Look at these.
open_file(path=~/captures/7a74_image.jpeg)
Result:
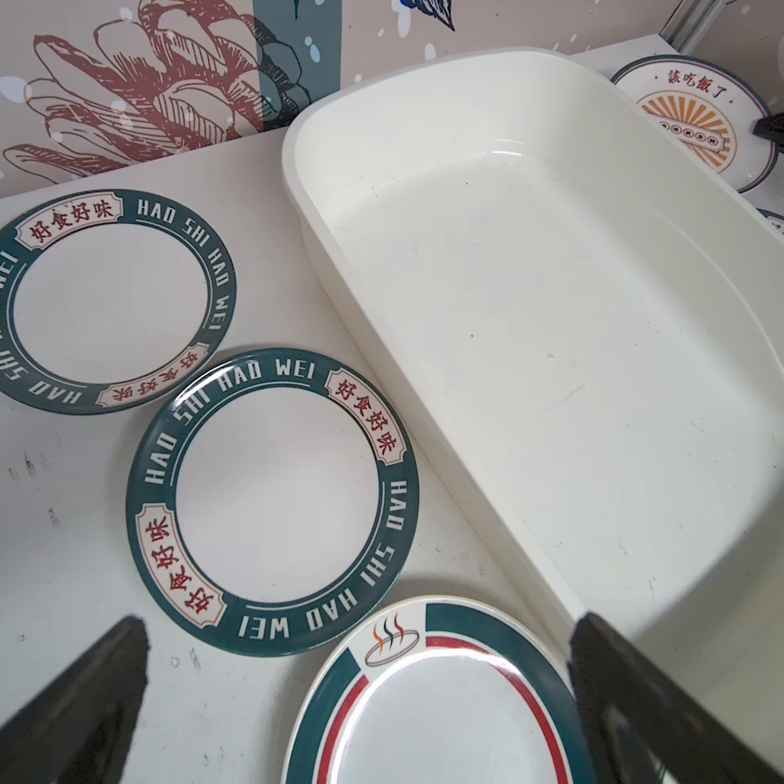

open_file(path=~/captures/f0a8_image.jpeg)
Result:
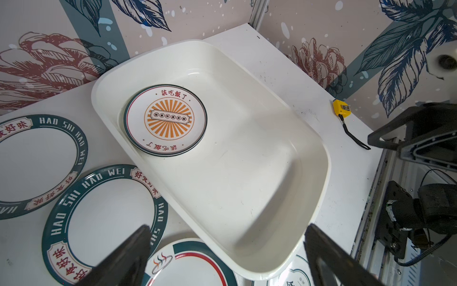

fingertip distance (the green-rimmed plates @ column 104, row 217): 295 mm
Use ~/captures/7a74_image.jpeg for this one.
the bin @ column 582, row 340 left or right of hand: right
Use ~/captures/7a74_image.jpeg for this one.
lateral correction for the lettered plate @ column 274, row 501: left
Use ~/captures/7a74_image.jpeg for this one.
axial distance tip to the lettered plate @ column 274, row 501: 160 mm
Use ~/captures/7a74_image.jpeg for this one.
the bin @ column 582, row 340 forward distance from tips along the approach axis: 291 mm
